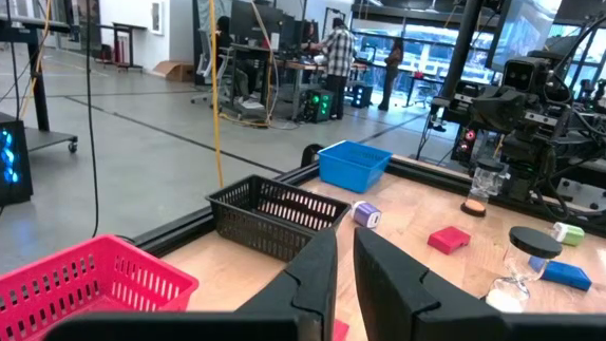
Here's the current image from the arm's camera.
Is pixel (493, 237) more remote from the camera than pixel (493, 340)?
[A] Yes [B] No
[A]
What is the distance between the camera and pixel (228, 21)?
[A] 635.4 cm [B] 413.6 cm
[B]
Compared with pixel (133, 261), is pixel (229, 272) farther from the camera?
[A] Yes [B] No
[A]
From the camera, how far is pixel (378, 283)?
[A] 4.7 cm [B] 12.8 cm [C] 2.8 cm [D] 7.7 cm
[D]
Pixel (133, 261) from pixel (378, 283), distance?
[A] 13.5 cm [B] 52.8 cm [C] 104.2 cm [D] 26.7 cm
[D]
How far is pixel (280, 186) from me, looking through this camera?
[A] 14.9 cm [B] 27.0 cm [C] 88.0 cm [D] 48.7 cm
[D]
